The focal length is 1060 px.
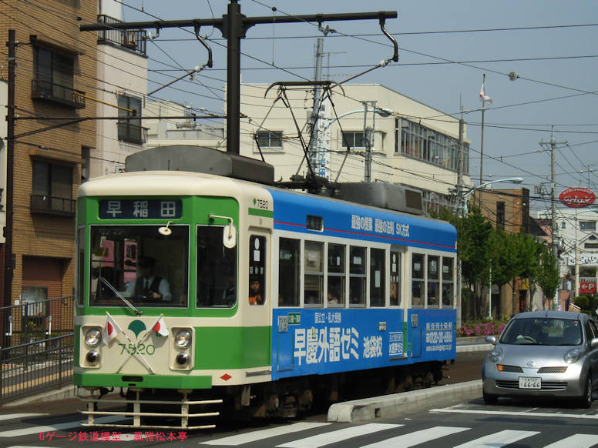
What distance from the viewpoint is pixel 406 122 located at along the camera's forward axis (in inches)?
2483

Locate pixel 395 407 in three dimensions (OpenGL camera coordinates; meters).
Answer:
(1.42, -2.69, -15.50)

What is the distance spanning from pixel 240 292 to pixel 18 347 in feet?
25.2

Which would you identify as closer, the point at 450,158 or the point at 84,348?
the point at 84,348

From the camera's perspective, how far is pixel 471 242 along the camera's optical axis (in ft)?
180

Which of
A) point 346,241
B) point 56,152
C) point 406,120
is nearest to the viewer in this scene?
point 346,241

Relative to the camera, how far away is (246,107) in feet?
215

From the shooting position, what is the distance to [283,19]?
1911 cm

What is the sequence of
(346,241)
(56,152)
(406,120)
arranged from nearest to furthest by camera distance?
(346,241), (56,152), (406,120)

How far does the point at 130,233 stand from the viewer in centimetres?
1295

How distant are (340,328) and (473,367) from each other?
14542 mm

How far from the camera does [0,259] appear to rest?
34655 millimetres

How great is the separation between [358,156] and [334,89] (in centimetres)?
482

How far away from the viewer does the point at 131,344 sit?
12628mm

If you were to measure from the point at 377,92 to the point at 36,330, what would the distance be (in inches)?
1664

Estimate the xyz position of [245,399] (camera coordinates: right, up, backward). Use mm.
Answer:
(-661, -2175, -13066)

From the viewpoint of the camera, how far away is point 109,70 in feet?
135

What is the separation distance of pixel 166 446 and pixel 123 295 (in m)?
2.11

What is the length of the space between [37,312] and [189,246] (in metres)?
10.2

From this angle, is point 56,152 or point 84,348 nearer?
point 84,348

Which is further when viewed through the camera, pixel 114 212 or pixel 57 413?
pixel 57 413

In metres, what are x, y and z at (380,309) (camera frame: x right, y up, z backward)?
(1.32, -1.40, -17.24)

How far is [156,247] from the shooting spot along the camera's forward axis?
12856 millimetres
